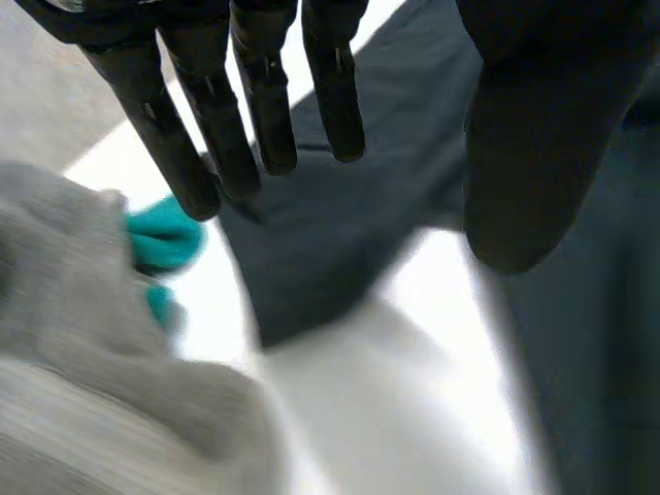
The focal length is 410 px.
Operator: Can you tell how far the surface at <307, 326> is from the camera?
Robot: 25.2cm.
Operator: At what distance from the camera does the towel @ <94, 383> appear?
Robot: 21.8cm.
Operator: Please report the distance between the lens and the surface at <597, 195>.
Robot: 22.4cm.
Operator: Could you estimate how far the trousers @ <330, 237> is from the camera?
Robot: 29.4cm.
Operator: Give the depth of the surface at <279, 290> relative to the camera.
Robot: 28.1cm.
